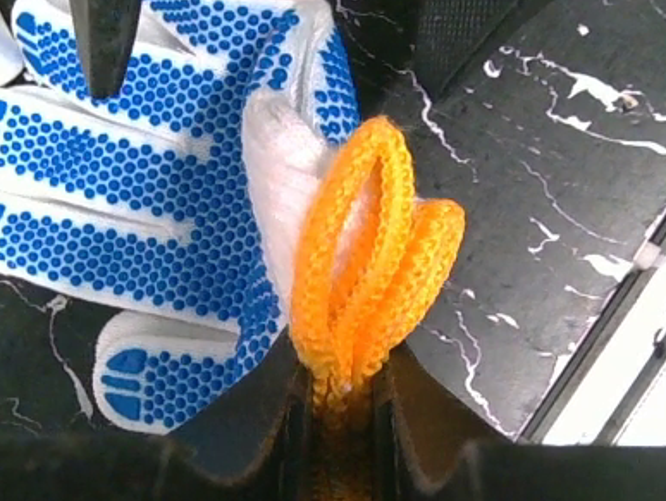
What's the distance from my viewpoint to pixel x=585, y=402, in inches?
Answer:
8.3 inches.
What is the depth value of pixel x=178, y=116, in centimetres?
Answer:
20.8 centimetres.
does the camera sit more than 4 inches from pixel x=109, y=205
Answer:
Yes.
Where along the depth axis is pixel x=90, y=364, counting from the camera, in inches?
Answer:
8.9 inches.
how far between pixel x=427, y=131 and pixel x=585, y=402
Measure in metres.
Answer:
0.099 metres.
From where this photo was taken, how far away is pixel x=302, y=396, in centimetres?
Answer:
9.8 centimetres.
